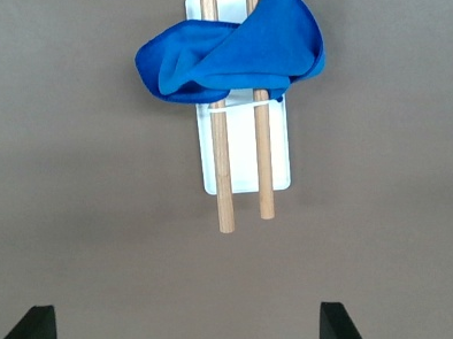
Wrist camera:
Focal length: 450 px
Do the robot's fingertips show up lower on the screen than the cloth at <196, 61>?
yes
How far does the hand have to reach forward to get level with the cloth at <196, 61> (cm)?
21.2
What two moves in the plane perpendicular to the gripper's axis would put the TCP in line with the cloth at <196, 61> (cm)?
left: 0.9, up: 11.2
